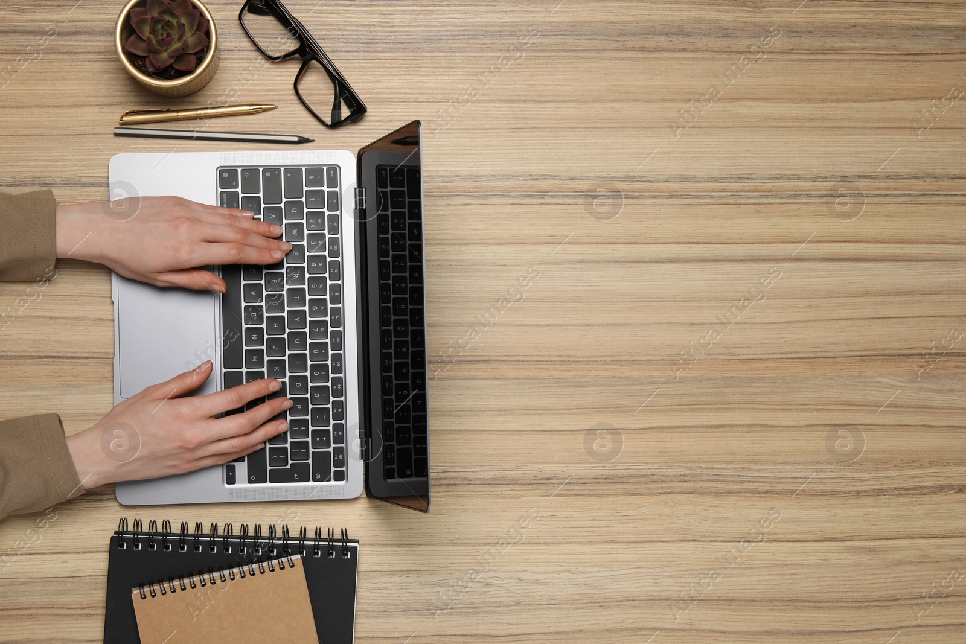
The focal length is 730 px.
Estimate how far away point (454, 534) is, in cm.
63.9
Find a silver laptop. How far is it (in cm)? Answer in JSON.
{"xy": [296, 320], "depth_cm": 61.9}
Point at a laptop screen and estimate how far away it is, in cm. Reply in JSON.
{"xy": [393, 320], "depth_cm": 60.7}
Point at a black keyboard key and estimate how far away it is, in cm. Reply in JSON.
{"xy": [232, 318], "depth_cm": 61.4}
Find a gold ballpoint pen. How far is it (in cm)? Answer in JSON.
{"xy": [189, 113], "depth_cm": 63.2}
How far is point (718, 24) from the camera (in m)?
0.676
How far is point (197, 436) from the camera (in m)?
0.598
